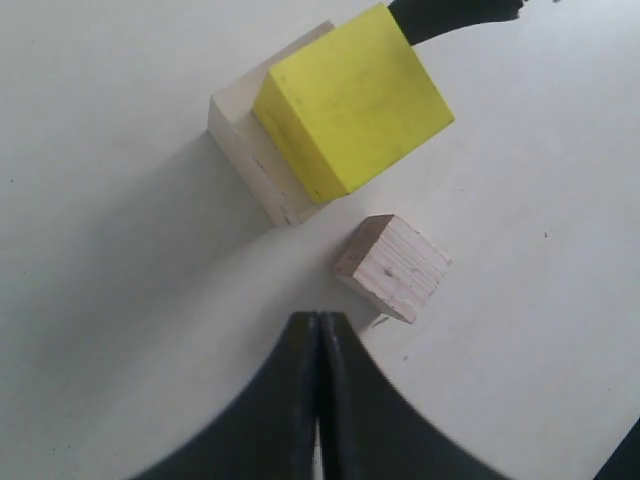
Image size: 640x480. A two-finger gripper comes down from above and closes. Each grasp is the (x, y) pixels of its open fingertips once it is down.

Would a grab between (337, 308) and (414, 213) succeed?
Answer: Yes

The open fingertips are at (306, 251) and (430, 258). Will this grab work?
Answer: No

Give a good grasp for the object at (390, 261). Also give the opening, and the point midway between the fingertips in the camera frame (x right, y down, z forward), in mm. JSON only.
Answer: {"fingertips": [[354, 312], [414, 221]], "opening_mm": 75, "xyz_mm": [45, 33, 333]}

